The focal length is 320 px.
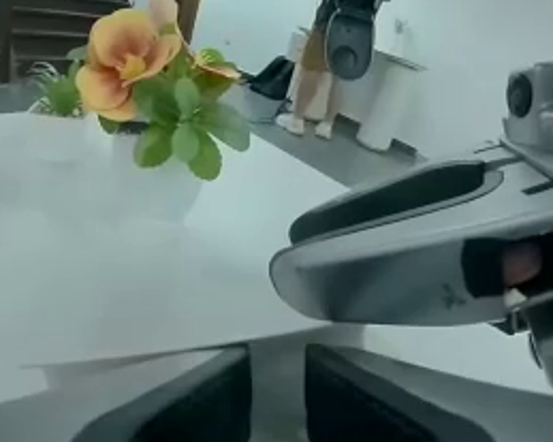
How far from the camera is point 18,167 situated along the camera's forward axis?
0.231 meters

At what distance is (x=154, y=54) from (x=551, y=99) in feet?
0.601

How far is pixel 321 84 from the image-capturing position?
2.188m

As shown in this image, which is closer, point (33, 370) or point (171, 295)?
point (33, 370)

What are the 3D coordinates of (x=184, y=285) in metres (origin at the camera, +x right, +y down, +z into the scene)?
(-0.056, 0.040, 0.195)

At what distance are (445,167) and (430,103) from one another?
9.079 feet

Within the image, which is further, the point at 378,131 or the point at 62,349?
the point at 378,131

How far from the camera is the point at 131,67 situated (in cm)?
13.9

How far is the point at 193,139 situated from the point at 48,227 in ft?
0.407

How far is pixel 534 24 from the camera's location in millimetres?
1777

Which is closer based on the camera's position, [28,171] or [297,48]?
[28,171]

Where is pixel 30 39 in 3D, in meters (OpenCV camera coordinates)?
(-1.735, -1.233, 1.715)

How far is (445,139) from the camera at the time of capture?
8.093 feet

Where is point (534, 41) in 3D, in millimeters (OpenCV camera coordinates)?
(1969, -1304, 1823)

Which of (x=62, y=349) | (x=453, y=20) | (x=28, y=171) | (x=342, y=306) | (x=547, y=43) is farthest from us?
(x=453, y=20)

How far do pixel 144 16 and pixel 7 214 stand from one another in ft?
0.542

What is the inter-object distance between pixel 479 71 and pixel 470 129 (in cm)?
47.0

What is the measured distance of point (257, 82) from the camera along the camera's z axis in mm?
3158

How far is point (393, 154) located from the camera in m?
2.546

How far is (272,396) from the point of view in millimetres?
153

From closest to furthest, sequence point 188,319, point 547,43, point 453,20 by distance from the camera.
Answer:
point 188,319, point 547,43, point 453,20

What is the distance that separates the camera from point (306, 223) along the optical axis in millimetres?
163

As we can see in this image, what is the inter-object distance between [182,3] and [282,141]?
1.416 metres
